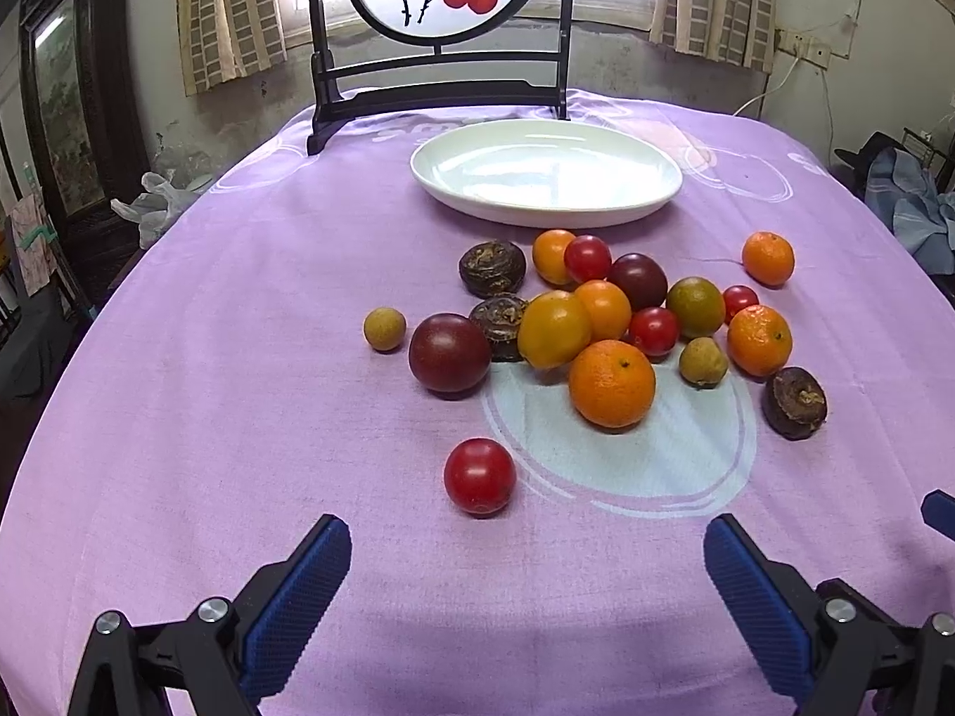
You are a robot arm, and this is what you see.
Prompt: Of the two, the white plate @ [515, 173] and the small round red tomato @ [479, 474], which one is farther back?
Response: The white plate.

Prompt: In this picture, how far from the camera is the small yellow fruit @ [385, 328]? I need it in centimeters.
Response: About 23.2 centimeters.

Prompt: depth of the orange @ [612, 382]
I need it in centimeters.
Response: About 19.8 centimeters.

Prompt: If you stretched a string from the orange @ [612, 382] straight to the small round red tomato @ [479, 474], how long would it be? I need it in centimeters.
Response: About 7.4 centimeters.

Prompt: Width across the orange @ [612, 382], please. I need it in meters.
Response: About 0.042 meters.

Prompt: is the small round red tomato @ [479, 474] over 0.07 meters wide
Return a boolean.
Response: False

